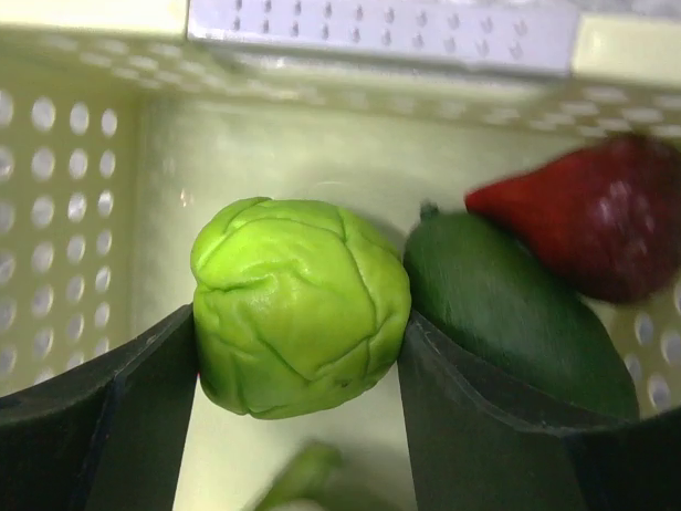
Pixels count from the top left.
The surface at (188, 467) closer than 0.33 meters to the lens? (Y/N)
Y
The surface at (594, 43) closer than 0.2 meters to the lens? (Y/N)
Y
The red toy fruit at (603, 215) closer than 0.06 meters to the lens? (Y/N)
N
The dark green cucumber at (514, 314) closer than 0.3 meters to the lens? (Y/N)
Y
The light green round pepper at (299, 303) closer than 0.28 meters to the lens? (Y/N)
Y
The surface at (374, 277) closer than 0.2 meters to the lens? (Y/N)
Y
